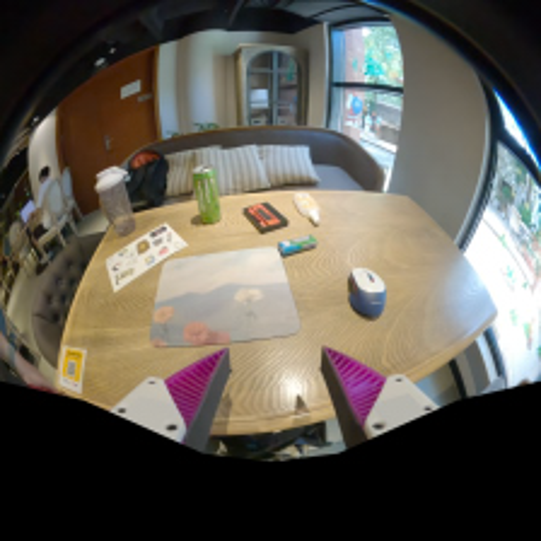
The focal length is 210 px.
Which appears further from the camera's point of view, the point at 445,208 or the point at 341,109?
the point at 341,109

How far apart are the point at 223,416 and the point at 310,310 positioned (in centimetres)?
22.7

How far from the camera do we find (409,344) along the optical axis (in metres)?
0.30

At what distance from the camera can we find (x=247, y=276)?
414 millimetres

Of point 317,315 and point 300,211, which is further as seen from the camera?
point 300,211

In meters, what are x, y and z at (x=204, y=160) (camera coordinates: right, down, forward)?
(-0.437, -0.715, 1.202)

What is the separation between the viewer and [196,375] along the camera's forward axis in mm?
107

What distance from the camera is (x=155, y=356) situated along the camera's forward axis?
0.29 metres

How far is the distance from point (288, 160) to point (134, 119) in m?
2.58

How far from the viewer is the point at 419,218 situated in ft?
1.98

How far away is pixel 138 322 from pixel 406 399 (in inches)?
16.28

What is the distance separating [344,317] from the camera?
346 mm

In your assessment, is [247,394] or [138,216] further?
[138,216]

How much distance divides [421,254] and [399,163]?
1052mm

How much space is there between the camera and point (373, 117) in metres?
1.35

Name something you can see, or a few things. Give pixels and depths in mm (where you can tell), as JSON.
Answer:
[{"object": "clear jug", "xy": [114, 194]}, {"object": "mouse", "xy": [368, 291], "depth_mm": 336}, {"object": "green bottle", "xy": [206, 194], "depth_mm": 484}, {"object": "round wooden desk", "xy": [146, 327], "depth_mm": 328}]

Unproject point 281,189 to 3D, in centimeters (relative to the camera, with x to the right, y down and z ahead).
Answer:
(6.1, -46.9, 117.4)

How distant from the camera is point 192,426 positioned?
64 mm
